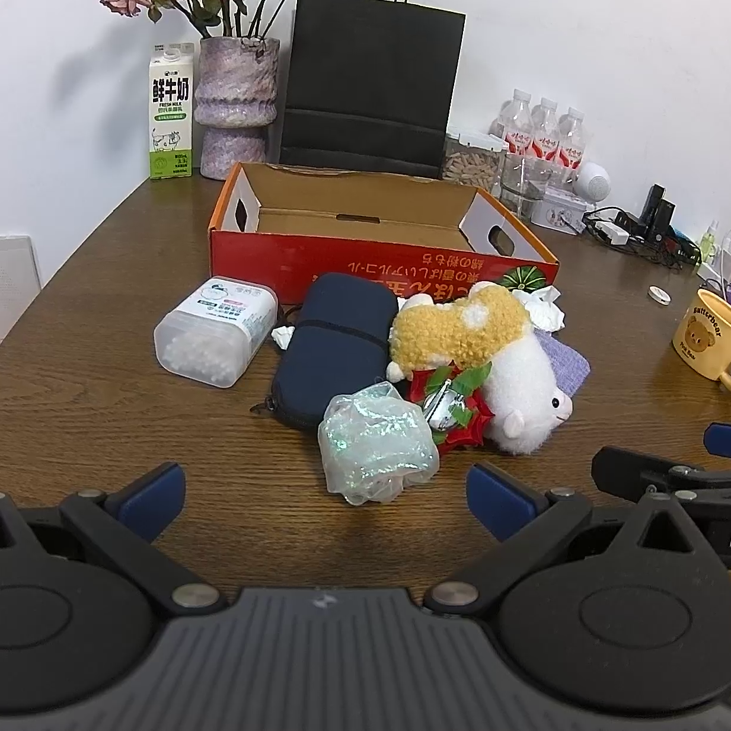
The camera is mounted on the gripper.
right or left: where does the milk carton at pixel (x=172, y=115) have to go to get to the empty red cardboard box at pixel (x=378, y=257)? right
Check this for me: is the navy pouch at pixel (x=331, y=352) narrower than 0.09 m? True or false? true
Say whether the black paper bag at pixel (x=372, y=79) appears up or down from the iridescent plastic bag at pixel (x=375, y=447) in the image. up
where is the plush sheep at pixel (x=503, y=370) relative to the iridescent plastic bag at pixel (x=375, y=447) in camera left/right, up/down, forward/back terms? 0.090 m right, 0.037 m up, 0.051 m forward
